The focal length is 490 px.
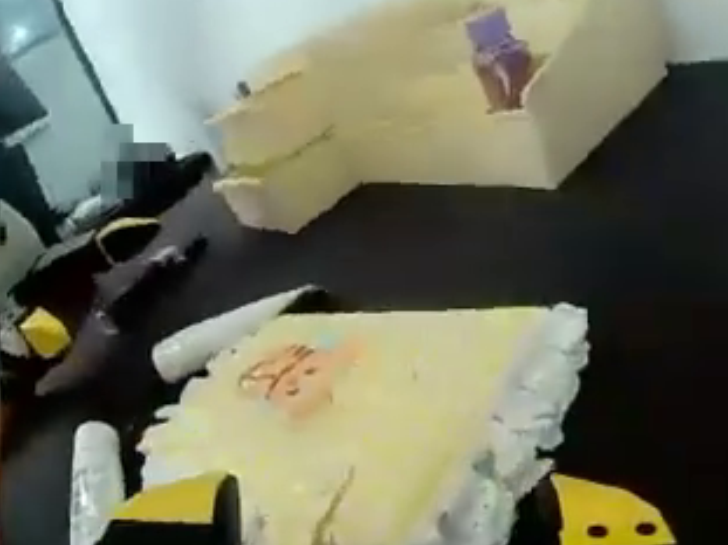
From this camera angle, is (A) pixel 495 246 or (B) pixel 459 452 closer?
(B) pixel 459 452

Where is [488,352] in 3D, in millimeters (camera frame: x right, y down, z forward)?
(43, 28, 169)

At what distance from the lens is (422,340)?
192mm

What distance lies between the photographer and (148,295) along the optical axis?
1.610 ft

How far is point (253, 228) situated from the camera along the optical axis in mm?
503

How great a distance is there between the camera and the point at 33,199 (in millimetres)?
1174

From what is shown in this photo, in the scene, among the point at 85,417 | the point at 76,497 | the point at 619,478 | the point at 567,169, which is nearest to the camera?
the point at 619,478

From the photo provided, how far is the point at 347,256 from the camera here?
0.339m

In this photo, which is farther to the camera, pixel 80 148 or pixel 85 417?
pixel 80 148

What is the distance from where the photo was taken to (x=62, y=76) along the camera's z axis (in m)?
2.219

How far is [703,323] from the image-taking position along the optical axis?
146 mm

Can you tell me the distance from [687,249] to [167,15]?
1.393 m

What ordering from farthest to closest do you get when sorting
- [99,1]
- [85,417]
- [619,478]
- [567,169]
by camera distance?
[99,1] → [85,417] → [567,169] → [619,478]

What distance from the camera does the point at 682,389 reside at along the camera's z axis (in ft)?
0.430

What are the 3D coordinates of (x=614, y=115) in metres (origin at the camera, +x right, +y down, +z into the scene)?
(0.179, -0.112, 0.312)

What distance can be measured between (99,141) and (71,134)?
0.175 m

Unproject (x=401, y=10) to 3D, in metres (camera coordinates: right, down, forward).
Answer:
(0.034, -0.259, 0.442)

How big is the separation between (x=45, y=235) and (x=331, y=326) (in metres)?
1.264

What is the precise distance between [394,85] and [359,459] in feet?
1.265

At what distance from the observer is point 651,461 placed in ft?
0.387

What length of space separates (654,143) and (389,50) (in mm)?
272

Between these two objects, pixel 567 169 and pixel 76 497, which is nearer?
pixel 76 497

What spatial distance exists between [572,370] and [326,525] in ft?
0.304
